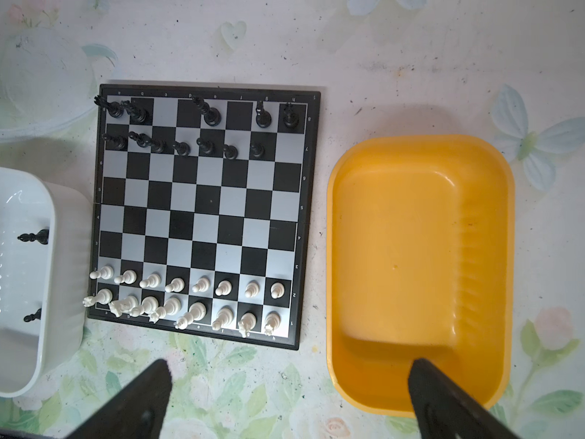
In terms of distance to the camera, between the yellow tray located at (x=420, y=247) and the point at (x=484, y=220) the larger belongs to the yellow tray located at (x=420, y=247).
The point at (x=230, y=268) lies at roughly 29.6 cm from the camera.
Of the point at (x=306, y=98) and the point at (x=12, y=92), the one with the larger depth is the point at (x=12, y=92).
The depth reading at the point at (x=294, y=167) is 29.1 cm.
